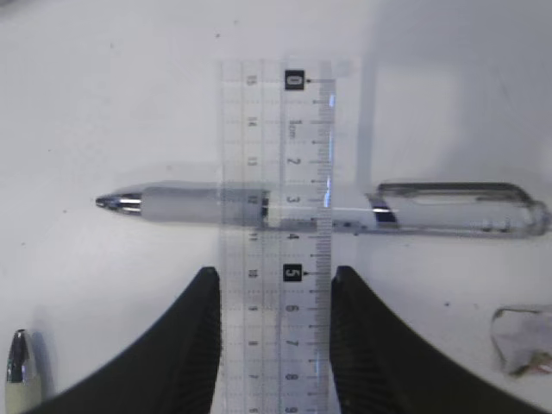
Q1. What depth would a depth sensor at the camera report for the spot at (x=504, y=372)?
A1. 14.1 centimeters

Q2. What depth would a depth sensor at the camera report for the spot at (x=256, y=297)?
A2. 13.0 centimeters

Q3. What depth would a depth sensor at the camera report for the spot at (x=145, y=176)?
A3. 14.1 centimeters

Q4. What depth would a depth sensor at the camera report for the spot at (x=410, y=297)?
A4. 14.0 centimeters

